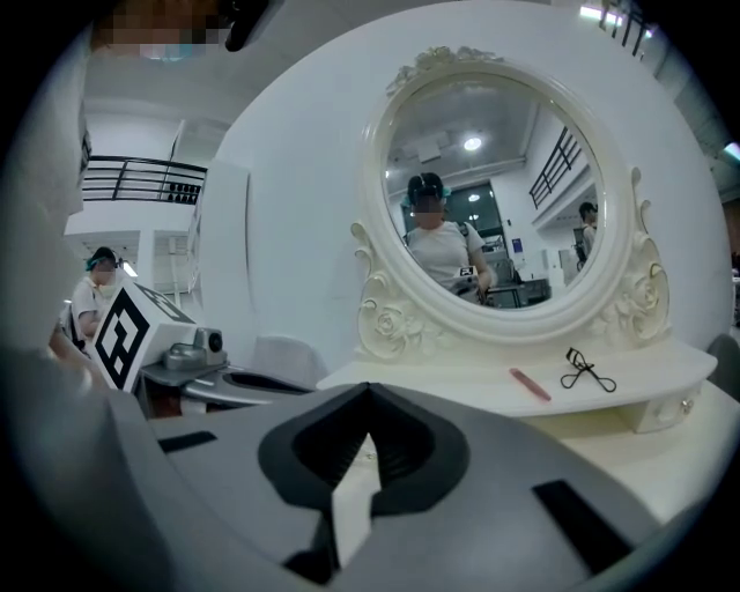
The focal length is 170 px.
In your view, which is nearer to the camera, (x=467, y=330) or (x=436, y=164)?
(x=467, y=330)

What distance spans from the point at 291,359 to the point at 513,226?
72.7 centimetres

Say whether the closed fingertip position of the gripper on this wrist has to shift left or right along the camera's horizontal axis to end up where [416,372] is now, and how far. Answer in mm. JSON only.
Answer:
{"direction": "right", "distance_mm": 91}

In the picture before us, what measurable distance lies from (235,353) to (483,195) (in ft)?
3.55

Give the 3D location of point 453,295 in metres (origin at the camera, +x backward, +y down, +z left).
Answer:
(-0.285, -0.003, -0.140)

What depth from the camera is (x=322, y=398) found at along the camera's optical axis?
84 mm

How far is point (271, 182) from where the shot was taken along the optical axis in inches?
25.51

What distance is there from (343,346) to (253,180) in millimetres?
1027

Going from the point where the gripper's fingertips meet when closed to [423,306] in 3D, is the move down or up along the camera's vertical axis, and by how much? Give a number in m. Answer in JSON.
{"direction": "up", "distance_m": 0.035}

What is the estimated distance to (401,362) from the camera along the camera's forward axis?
13.78 inches

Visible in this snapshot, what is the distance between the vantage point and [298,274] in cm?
57.0

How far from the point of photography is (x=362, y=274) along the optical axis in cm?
43.0

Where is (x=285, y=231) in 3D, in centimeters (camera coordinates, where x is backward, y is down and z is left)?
(-60.0, -24.9, 33.4)

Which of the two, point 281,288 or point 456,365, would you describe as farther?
point 281,288

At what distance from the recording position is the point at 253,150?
78.2cm

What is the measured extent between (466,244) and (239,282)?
97.6 cm

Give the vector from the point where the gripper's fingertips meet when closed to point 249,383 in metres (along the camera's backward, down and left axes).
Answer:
(-0.016, 0.021, 0.099)

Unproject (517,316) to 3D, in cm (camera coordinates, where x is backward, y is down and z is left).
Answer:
(-23.0, 3.0, -23.1)

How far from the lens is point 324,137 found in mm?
446

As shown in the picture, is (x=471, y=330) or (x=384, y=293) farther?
(x=384, y=293)

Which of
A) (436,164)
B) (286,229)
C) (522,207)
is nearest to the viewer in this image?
(522,207)

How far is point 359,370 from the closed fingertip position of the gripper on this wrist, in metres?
0.28

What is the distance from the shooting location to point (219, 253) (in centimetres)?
68.1

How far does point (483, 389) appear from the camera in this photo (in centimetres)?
21.6

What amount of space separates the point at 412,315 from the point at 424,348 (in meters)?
0.07

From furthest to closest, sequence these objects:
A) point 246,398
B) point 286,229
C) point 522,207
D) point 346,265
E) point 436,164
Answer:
point 286,229 > point 346,265 > point 436,164 > point 522,207 > point 246,398

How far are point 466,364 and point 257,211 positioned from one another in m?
1.04
